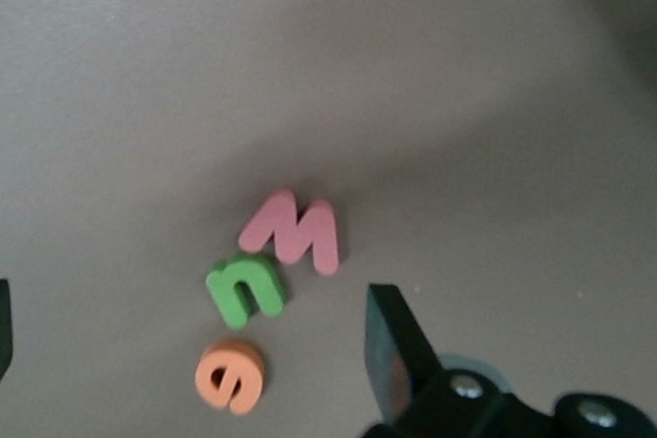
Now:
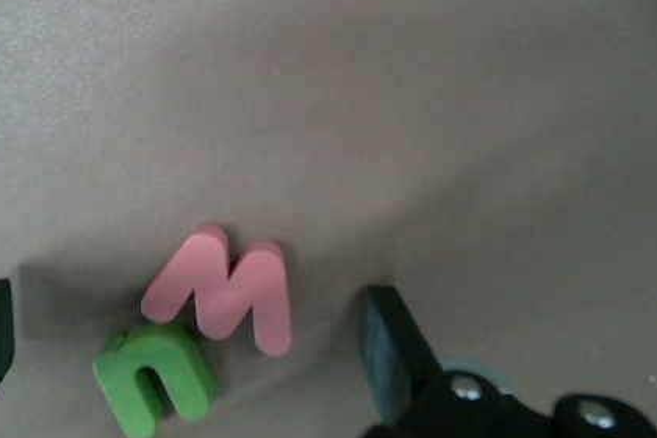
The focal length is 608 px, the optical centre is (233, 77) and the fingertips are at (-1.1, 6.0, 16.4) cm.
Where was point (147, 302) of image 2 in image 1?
[243, 238]
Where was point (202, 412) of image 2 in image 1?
[278, 311]
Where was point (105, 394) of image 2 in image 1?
[214, 298]
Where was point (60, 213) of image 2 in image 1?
[166, 159]
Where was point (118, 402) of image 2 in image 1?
[222, 303]
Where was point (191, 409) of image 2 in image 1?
[271, 309]
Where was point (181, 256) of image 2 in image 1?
[265, 208]
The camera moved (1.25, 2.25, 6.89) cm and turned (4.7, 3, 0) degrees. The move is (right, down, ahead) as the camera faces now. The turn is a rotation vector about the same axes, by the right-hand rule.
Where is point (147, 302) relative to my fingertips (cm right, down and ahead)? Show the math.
Same point in image 1: (243, 238)
Lens distortion: small
Corrected for the turn = (243, 238) rotated by (-4.7, -3, 0) degrees = (211, 293)
Disparity in x = 211 - 147 = 64 px
Pixels from centre = 211 - 233 = -22 px
Depth = (focal length * move right - pixels from centre * move ahead) / disparity = (608 * 1.25 - (-22) * 6.89) / 64 = (760 - (-151.58)) / 64 = 911.58 / 64 = 14.2 cm
Right of the camera = (x - centre x) * depth / focal length = (147 - 233) * 14.2 / 608 = -2.0 cm
Down from the camera = (y - centre y) * depth / focal length = (302 - 77) * 14.2 / 608 = 5.3 cm
Offset = (right, down, depth) - fingertips = (-2.0, 5.3, 14.2) - (-1.1, 6.0, 16.4) = (-0.9, -0.7, -2.2) cm
If I closed now, would that point be between the fingertips? yes
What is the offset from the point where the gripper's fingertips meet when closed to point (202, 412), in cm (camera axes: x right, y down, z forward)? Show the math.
Same point in image 1: (278, 311)
Lens distortion: small
Corrected for the turn = (278, 311) rotated by (-4.7, -3, 0) degrees = (247, 370)
Disparity in x = 247 - 202 = 45 px
Pixels from centre = 247 - 233 = 14 px
Depth = (focal length * move right - pixels from centre * move ahead) / disparity = (608 * 1.25 - 14 * 6.89) / 45 = (760 - 96.46) / 45 = 663.54 / 45 = 14.7 cm
Right of the camera = (x - centre x) * depth / focal length = (202 - 233) * 14.7 / 608 = -0.7 cm
Down from the camera = (y - centre y) * depth / focal length = (412 - 77) * 14.7 / 608 = 8.1 cm
Offset = (right, down, depth) - fingertips = (-0.7, 8.1, 14.7) - (-1.1, 6.0, 16.4) = (0.4, 2.1, -1.7) cm
If I closed now, would that point be between the fingertips? no
